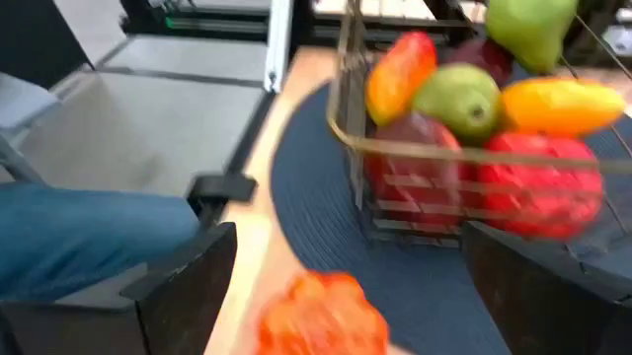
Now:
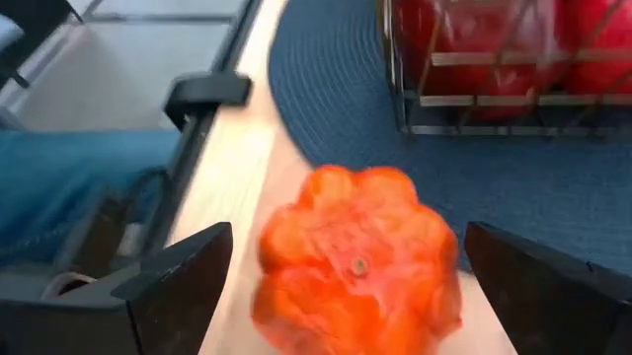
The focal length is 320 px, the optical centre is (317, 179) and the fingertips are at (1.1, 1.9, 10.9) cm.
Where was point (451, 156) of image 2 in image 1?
[398, 259]
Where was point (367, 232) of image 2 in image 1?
[330, 322]
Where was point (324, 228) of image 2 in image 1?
[302, 317]
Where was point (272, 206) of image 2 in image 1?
[267, 291]
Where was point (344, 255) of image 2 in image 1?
[314, 337]
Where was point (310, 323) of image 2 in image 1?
out of view
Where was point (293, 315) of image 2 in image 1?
out of view
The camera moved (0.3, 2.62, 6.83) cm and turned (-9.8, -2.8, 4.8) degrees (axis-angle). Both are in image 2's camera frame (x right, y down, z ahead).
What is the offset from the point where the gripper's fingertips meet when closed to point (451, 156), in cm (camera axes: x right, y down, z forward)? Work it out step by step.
Same point in image 1: (398, 259)
Lens distortion: small
Without the rotation = (398, 259) rotated by (9.8, 2.8, -4.8) degrees = (417, 196)
Shift in y = 196 − 156 = 40 px
Pixels from centre = 196 − 179 = 17 px
Depth = (focal length × move down − pixels from centre × move ahead) ÷ shift = (320 × 2.62 − 17 × 6.83) ÷ 40 = (838.4 − 116.11) ÷ 40 = 722.29 ÷ 40 = 18.1 cm
Right of the camera = (x − centre x) × depth ÷ focal length = (451 − 317) × 18.1 ÷ 320 = 7.6 cm
Down from the camera = (y − centre y) × depth ÷ focal length = (156 − 179) × 18.1 ÷ 320 = -1.3 cm
Offset = (right, down, depth) − fingertips = (7.6, -1.3, 18.1) − (1.1, 1.9, 10.9) = (6.5, -3.2, 7.2) cm
Would closing now pinch that exact spot? no
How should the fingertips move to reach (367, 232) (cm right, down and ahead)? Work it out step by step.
Same point in image 1: (330, 322)
Lens distortion: small, but the shift is too small to rely on once the turn is undone
Depth by eye ≈ 9.9 cm
Right of the camera = (x − centre x) × depth ÷ focal length = (367 − 317) × 9.9 ÷ 320 = 1.5 cm
Down from the camera = (y − centre y) × depth ÷ focal length = (232 − 179) × 9.9 ÷ 320 = 1.6 cm
Offset = (right, down, depth) − fingertips = (1.5, 1.6, 9.9) − (1.1, 1.9, 10.9) = (0.4, -0.3, -1.0) cm
Would closing now pinch that exact spot? yes
